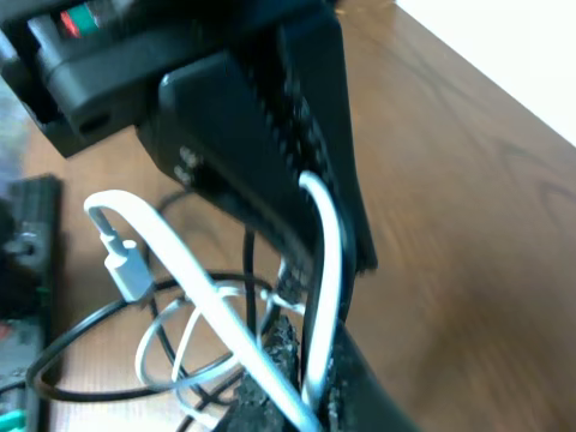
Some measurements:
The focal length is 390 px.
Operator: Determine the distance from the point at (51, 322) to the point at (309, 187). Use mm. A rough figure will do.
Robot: 422 millimeters
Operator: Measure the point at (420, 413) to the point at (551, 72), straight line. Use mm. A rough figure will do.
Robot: 533 millimeters
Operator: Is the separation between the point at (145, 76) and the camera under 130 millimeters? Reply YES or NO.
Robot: YES
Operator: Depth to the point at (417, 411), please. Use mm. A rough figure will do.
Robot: 355 millimeters
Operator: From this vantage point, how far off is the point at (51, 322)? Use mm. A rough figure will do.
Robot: 420 millimeters
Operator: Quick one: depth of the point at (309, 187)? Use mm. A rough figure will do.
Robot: 111 millimeters
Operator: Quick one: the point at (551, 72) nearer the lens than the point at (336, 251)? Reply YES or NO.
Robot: NO
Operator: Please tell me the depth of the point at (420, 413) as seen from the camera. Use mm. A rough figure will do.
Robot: 354 millimeters
